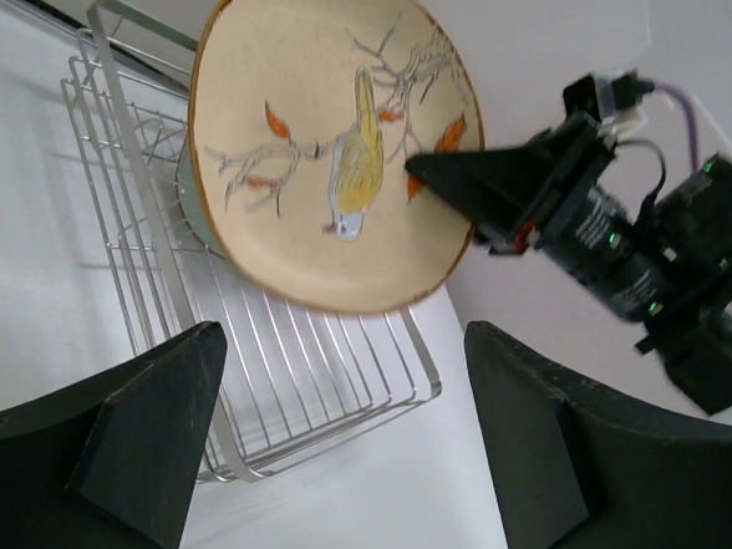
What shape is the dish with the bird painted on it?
It is round, looking slightly oval from this angle.
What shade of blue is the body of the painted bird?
It's mostly yellow, not blue
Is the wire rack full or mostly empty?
Mostly empty
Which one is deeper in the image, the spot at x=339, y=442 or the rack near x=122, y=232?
spot at x=339, y=442
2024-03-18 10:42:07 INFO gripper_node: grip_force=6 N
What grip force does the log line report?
6 N
